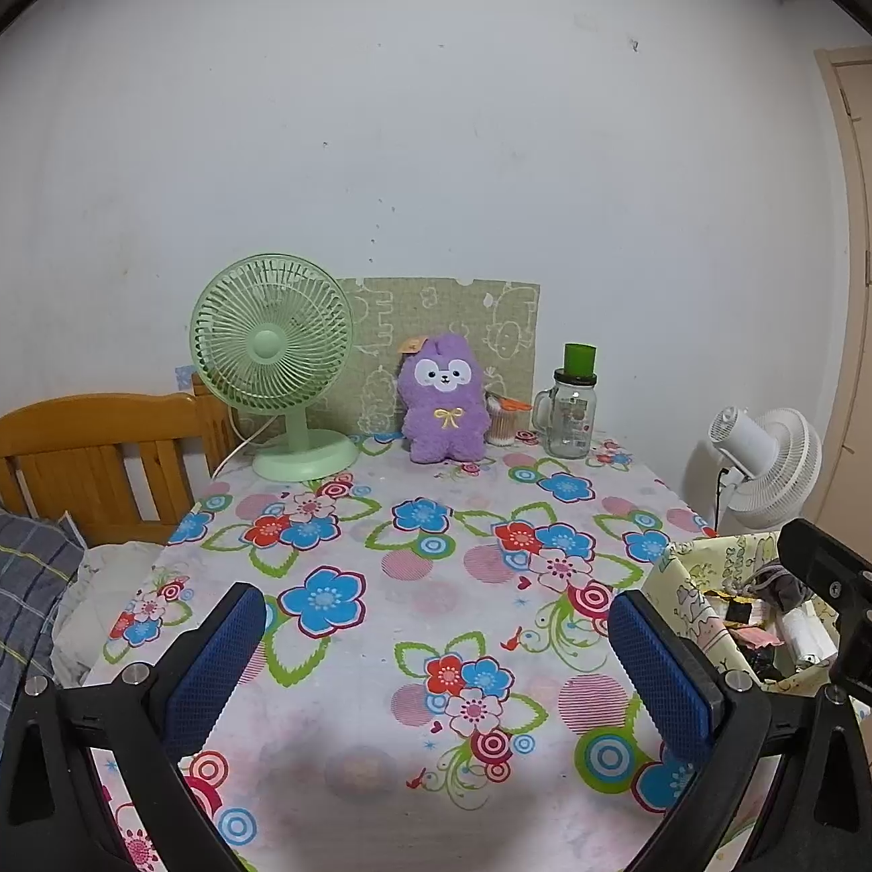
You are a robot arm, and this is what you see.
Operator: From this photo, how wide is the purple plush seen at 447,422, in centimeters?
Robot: I'd estimate 12.5 cm.
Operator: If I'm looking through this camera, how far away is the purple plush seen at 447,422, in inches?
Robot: Approximately 24.6 in.
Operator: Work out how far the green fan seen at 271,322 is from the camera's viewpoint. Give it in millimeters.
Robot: Its depth is about 446 mm.
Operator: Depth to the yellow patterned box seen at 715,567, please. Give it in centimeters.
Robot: Around 28.6 cm.
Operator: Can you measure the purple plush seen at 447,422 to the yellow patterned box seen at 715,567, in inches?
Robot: I get 17.1 in.
